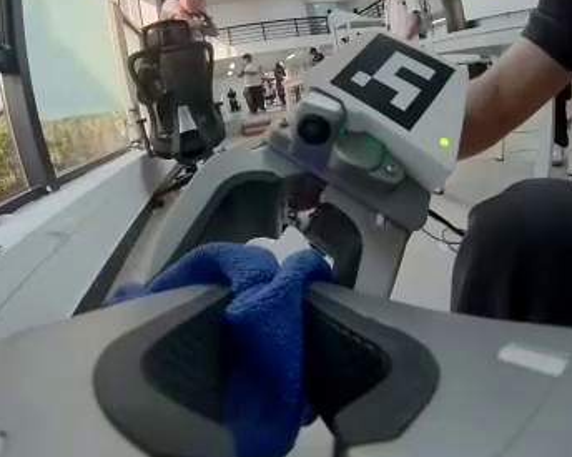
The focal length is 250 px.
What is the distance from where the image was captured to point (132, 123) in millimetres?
2004

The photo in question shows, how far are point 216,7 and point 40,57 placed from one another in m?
4.03

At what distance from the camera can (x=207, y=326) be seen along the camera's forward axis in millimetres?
83

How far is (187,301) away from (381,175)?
0.11 meters

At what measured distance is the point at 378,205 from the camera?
0.429 feet

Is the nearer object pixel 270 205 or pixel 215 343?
pixel 215 343

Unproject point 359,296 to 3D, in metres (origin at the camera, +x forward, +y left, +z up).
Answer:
(0.090, -0.026, -0.024)

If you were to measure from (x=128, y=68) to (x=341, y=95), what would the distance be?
151.9cm

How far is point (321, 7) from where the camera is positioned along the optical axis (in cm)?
377.7

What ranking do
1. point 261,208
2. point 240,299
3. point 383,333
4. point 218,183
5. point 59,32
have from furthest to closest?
point 59,32, point 261,208, point 218,183, point 240,299, point 383,333

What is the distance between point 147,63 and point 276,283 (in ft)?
5.14

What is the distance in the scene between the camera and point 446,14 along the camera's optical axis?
1.20 meters

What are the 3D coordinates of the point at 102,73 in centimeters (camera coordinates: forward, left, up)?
(151.4, 156.6, 124.0)

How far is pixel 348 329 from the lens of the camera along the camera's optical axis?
7.4cm

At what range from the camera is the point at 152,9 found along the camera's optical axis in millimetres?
2279

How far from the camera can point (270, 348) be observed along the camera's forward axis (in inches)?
3.60

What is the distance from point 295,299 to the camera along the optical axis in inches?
3.76

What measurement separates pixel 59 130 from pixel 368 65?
1.67 meters

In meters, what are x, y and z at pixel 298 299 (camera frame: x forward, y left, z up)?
(0.096, -0.005, -0.027)

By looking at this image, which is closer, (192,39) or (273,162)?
(273,162)

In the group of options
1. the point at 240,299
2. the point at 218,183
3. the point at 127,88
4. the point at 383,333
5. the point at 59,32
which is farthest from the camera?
the point at 127,88

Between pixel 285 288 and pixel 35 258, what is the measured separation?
2.638 feet

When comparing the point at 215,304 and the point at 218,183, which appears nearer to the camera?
the point at 215,304
